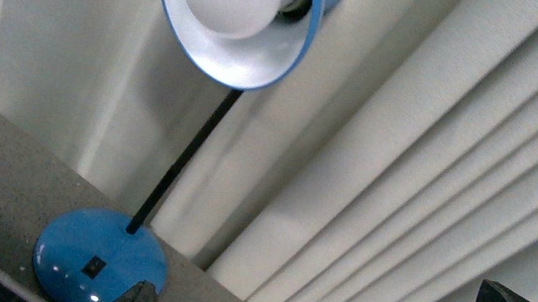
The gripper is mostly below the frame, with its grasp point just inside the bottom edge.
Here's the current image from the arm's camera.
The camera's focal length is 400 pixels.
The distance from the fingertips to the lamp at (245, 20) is 19 centimetres.
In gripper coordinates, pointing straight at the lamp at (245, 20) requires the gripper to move up.
